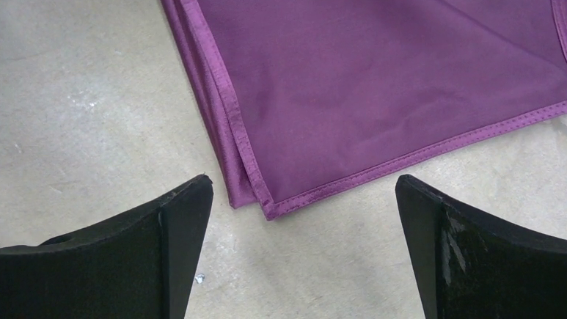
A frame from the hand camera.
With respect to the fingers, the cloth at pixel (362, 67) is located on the right.
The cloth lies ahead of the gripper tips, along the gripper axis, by eight centimetres.
